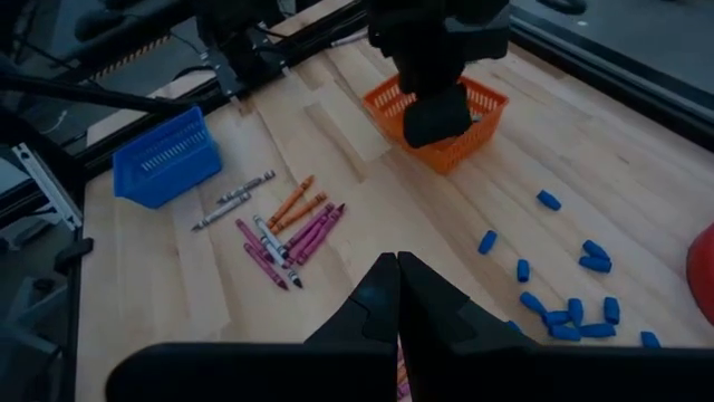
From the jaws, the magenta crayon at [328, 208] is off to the left as seen in the photo.
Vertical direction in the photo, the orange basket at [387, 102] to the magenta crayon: down.
